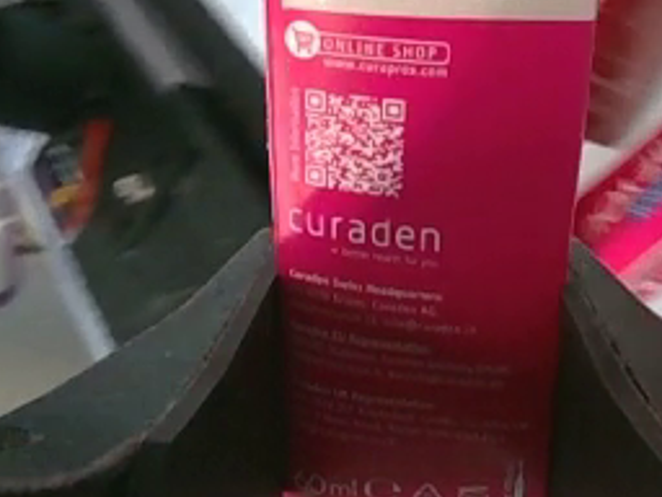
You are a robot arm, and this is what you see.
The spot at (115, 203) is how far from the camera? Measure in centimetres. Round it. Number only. 52
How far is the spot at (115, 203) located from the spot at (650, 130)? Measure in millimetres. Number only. 292
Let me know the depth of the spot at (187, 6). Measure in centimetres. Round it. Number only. 51
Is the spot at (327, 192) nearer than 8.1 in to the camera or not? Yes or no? yes
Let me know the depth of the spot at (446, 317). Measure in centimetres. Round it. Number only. 12
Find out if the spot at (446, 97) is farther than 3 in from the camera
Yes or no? yes
